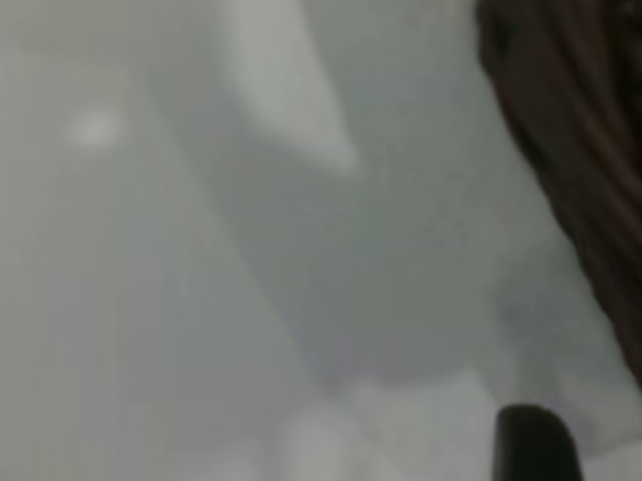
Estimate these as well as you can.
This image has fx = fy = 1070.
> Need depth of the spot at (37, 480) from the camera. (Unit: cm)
It's 23.2 cm away.
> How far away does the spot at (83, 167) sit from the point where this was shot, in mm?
Around 223 mm.
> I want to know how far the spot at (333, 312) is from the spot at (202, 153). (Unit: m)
Roughly 0.046 m.
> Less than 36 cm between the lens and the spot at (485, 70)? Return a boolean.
True
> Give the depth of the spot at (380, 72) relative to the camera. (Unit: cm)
I'd say 23.5 cm.
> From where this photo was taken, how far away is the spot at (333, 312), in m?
About 0.241 m from the camera.
